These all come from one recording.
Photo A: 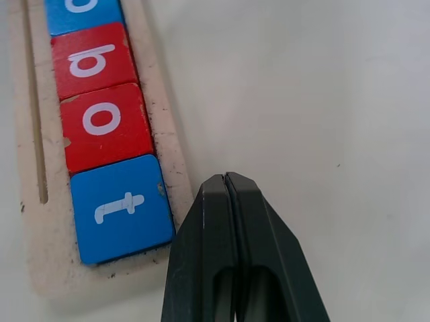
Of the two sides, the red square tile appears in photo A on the left.
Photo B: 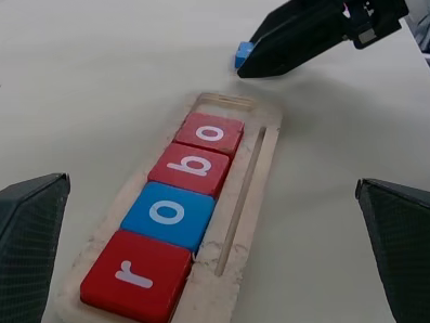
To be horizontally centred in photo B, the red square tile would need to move right.
